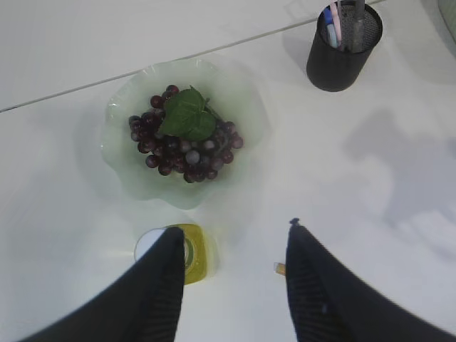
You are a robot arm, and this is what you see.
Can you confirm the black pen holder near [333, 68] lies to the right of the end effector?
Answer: Yes.
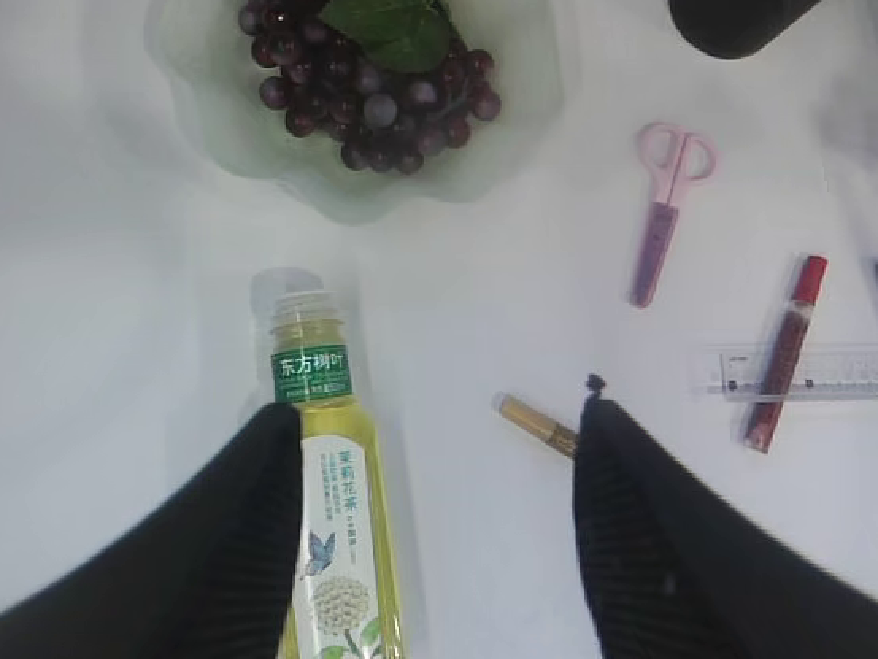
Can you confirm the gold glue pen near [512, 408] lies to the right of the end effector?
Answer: Yes.
